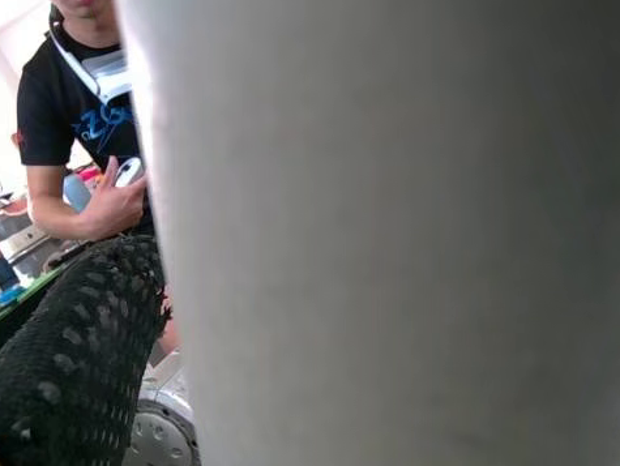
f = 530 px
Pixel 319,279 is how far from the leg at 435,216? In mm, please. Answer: ~16 mm
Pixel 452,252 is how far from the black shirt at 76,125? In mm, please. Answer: ~1062 mm
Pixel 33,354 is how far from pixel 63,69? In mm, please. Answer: ~1016 mm
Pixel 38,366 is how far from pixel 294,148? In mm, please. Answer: ~40 mm
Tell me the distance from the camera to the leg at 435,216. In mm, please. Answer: ~47 mm
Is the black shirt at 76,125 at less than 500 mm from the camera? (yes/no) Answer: no
